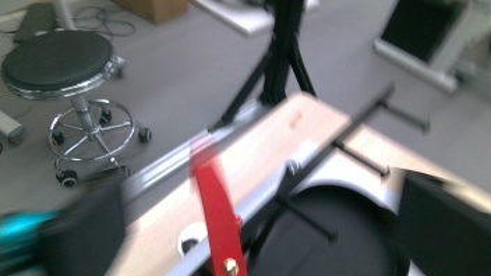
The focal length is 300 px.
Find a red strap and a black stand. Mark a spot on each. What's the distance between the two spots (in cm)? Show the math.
Red strap: pixel (223, 223), depth: about 16.0 cm
Black stand: pixel (283, 59), depth: about 122.7 cm
Gap across the image: about 52.1 cm
Depth gap = 122.7 - 16.0 = 106.7 cm
Total distance = sqrt(gap across the image^2 + depth gap^2) = sqrt(52.1^2 + 106.7^2) = 118.7 cm
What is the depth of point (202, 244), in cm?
36.1
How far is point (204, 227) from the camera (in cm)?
39.7
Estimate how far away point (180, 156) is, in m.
1.251
